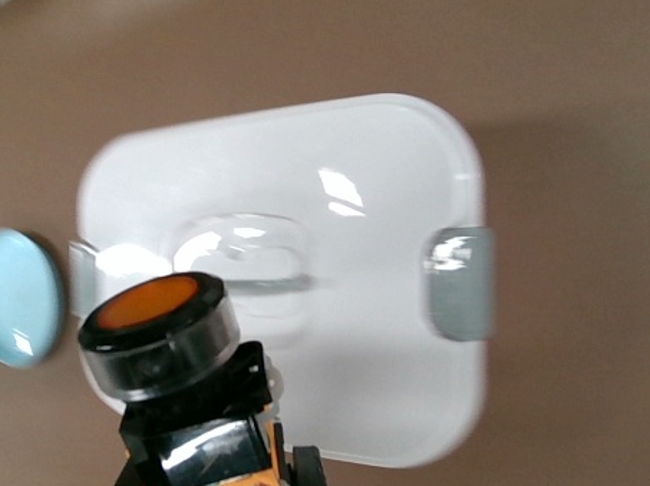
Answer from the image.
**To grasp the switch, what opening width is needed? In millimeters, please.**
37mm.

